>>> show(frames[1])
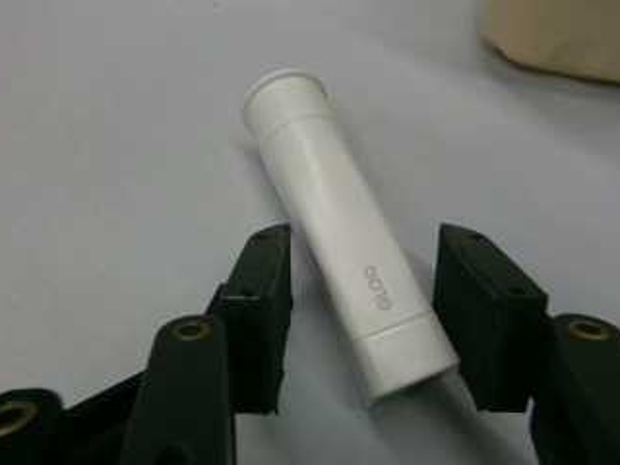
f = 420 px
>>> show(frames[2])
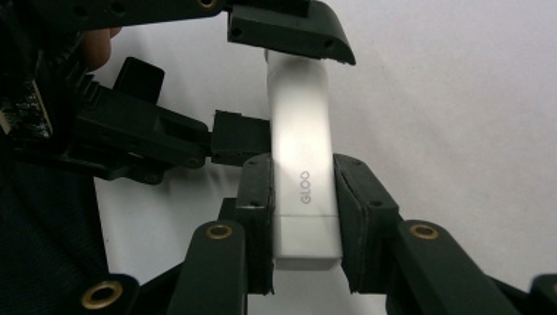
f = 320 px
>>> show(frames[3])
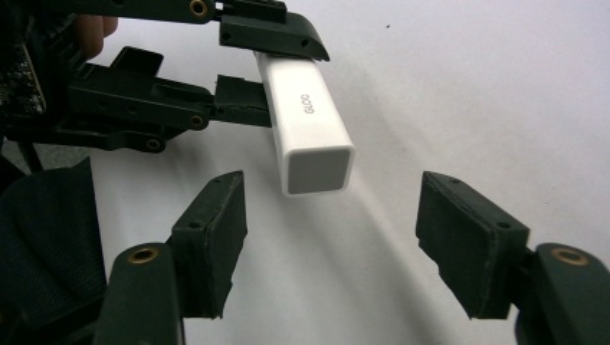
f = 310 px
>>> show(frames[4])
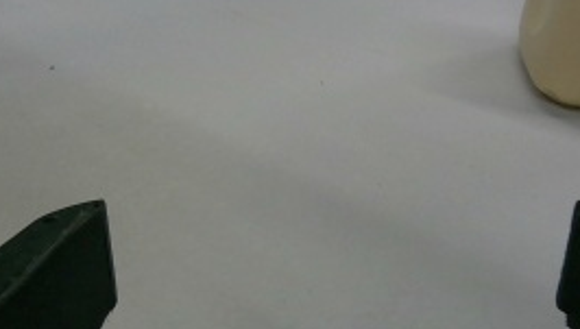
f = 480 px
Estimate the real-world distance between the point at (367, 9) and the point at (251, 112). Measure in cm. 13.8 centimeters
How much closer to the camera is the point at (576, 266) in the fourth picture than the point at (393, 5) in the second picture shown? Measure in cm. 10.8 centimeters
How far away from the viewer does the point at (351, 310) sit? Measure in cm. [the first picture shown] 8.8 centimeters
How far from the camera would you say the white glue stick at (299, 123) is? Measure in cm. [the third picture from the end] 8.7 centimeters
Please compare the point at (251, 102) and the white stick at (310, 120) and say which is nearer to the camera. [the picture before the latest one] the white stick at (310, 120)
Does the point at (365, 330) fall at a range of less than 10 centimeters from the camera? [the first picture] yes
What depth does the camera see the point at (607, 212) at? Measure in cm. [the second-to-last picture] 13.5 centimeters
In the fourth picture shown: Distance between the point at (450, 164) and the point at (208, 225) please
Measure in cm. 11.0 centimeters
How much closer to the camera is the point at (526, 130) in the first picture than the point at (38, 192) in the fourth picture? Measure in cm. 7.3 centimeters
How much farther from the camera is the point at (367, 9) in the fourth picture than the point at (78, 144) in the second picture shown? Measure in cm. 21.2 centimeters
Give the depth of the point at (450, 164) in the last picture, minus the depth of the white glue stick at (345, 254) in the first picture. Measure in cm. 12.0 centimeters
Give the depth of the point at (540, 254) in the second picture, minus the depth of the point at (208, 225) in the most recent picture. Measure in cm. -6.5 centimeters
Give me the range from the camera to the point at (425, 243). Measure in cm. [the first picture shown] 11.7 centimeters
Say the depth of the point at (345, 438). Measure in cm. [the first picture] 9.2 centimeters
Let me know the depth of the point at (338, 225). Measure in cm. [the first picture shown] 9.7 centimeters
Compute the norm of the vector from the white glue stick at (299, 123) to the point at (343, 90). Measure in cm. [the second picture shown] 9.4 centimeters
